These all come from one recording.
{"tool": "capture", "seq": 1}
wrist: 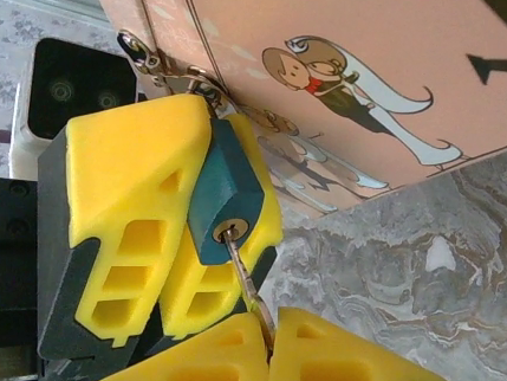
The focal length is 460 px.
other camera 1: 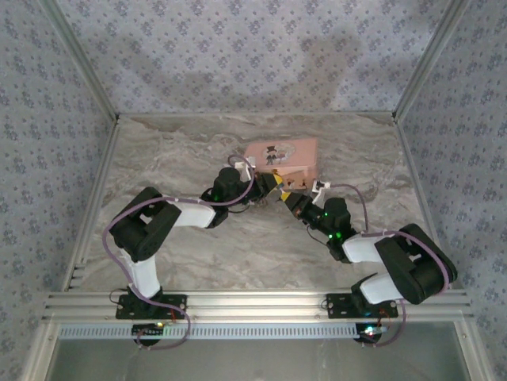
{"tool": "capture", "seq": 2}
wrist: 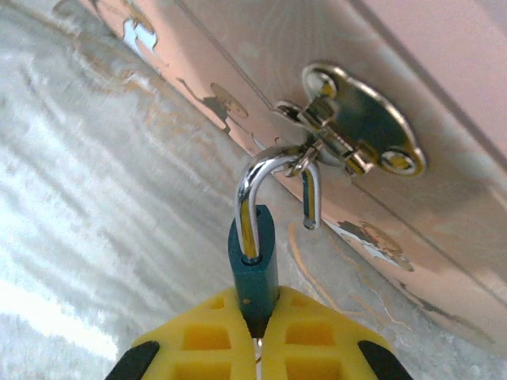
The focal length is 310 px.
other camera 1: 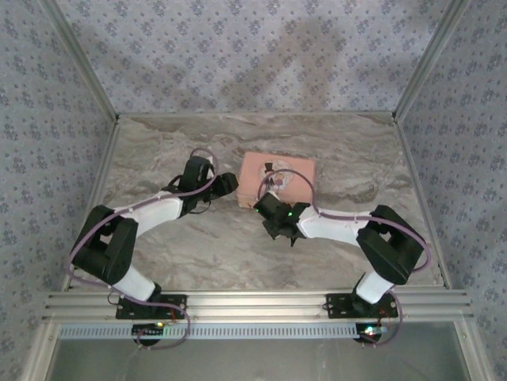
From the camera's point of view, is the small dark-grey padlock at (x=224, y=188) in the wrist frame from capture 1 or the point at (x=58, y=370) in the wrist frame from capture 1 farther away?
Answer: point at (x=58, y=370) in the wrist frame from capture 1
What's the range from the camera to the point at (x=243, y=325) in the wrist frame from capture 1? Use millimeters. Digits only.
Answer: 86
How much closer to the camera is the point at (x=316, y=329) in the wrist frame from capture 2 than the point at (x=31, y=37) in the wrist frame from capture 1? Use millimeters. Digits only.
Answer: 707
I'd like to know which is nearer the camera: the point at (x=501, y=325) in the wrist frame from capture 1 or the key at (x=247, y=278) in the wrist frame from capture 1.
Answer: key at (x=247, y=278) in the wrist frame from capture 1
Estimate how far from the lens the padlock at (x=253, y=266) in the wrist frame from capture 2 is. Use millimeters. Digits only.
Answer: 71
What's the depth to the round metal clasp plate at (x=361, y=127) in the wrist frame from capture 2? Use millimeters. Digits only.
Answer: 55
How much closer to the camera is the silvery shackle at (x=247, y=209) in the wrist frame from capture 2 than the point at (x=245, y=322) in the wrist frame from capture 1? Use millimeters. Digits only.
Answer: 21
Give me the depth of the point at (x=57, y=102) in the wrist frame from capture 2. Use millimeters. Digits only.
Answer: 106
